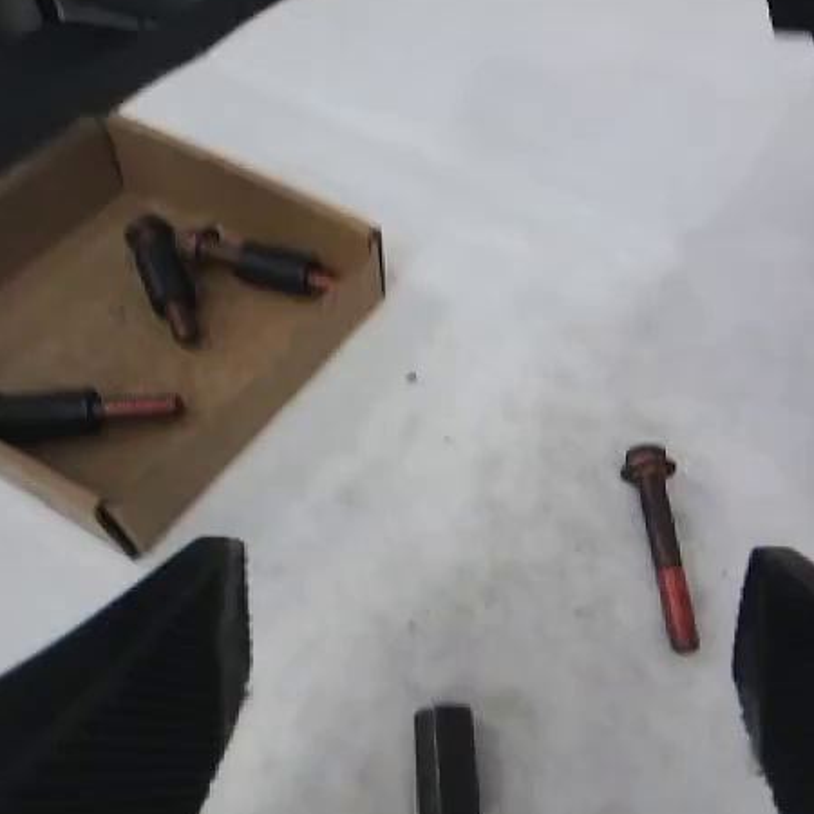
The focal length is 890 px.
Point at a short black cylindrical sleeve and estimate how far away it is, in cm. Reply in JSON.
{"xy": [445, 793], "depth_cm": 24.9}
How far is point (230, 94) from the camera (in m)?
0.472
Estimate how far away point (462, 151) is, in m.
0.443
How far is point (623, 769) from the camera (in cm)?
26.7
